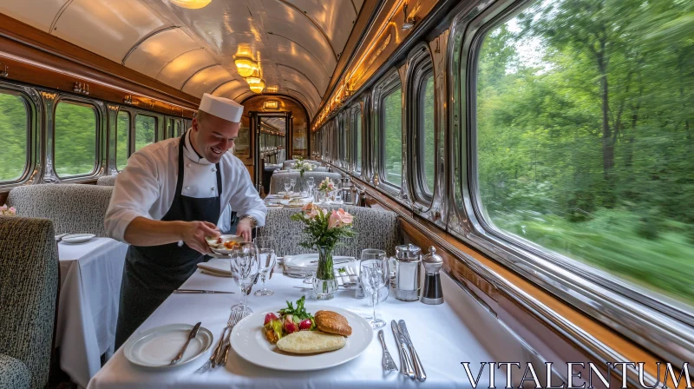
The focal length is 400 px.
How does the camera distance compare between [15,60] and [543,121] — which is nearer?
[543,121]

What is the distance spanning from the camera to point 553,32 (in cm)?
131

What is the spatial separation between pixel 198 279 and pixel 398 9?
201 cm

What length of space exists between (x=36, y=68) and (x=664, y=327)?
5.46m

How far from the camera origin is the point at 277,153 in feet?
71.0

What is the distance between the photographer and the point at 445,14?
6.07 feet

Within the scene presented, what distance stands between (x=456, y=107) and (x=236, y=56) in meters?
6.44

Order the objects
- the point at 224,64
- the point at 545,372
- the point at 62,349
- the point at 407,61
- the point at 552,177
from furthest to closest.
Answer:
the point at 224,64, the point at 407,61, the point at 62,349, the point at 552,177, the point at 545,372

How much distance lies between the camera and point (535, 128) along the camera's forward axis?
1.42m

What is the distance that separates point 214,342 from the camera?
42.3 inches

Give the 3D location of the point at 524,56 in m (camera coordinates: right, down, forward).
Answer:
(0.68, -0.52, 1.51)

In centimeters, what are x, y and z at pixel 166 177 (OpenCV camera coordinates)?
(-90, -8, 199)

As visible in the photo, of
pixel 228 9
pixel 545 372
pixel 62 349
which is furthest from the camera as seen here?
pixel 228 9

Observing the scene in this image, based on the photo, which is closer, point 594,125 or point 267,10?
point 594,125

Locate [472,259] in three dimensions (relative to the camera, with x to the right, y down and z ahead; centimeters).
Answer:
(47, 24, 148)

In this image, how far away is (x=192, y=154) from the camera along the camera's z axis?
2.06 m

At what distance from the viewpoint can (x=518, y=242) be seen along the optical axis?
148 centimetres

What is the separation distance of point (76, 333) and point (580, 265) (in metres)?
2.36

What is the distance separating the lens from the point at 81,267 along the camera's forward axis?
227cm

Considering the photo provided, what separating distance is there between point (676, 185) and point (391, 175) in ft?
10.9

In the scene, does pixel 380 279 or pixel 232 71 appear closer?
pixel 380 279

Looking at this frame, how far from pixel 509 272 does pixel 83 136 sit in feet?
19.4

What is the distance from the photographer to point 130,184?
1.81 m
